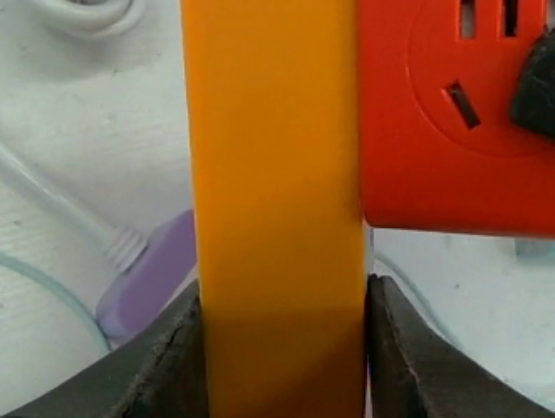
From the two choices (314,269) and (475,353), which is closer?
(314,269)

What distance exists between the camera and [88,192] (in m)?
0.238

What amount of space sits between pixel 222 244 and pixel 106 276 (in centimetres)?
12.7

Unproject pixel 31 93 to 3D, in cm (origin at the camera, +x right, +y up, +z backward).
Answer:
(-8.7, 4.1, -23.7)

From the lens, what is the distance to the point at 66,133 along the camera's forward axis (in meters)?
0.239

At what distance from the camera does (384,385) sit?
0.329 ft

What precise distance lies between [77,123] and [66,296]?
62mm

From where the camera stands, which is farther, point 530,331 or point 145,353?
point 530,331

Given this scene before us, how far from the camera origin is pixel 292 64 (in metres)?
0.108

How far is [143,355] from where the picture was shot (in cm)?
10.1

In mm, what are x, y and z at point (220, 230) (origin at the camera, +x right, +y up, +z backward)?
(-10, -4, -119)

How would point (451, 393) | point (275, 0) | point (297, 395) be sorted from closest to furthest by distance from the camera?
point (451, 393)
point (275, 0)
point (297, 395)

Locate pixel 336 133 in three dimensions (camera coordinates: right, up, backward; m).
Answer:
(0.010, 0.013, -0.111)

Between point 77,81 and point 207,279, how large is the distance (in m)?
0.149

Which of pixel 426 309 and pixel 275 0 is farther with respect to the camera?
pixel 426 309

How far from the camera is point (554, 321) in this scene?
31.1 centimetres

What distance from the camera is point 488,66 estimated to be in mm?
95

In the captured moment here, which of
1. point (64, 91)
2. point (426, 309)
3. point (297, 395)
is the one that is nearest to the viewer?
point (297, 395)

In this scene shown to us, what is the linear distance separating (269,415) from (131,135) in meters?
0.148

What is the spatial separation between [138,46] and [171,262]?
0.093 metres

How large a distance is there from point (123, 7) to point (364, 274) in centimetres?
16.2

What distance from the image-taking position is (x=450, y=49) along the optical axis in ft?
0.316

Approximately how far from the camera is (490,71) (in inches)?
3.73
